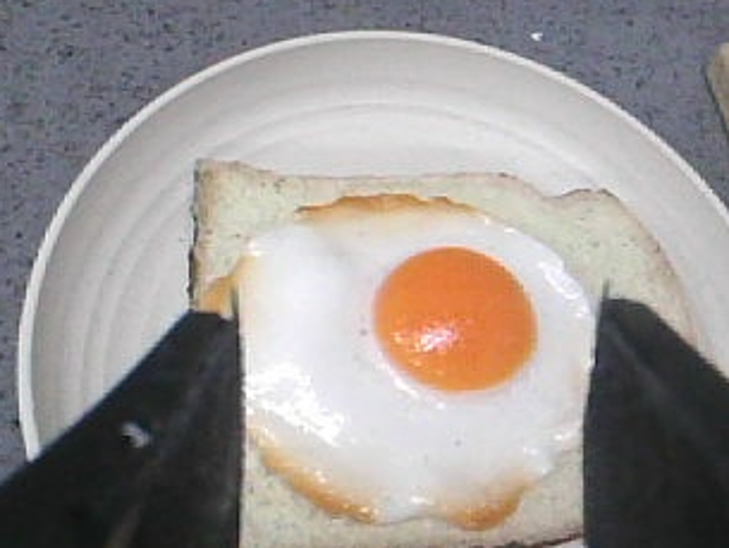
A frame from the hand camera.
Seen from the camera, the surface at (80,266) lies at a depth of 30.5 centimetres.
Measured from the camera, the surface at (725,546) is 8.5 centimetres away.
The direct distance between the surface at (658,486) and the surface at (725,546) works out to 1.3 centimetres.
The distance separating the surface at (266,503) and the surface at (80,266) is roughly 7.7 centimetres.
